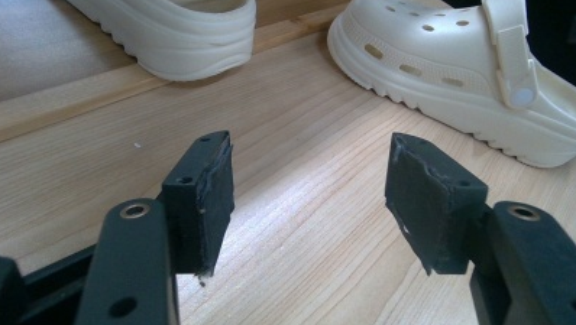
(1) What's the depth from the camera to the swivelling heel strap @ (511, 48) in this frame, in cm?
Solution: 23.4
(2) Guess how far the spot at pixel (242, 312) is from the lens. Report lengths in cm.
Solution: 15.8
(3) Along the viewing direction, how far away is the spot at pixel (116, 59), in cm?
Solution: 23.0
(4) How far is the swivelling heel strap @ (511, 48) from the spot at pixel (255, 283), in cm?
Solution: 25.0
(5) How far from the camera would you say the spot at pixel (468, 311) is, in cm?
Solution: 19.0
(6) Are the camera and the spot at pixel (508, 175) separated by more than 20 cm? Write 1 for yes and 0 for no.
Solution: 1
